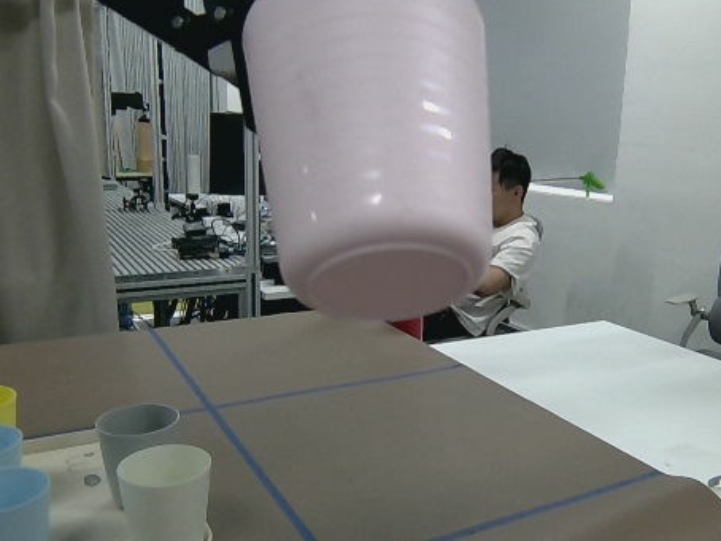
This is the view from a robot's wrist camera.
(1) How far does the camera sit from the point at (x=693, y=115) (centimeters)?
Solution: around 289.5 centimeters
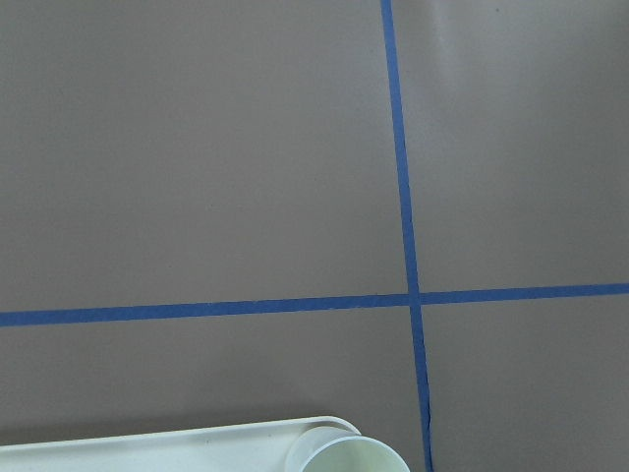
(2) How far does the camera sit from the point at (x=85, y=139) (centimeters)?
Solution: around 35.4 centimeters
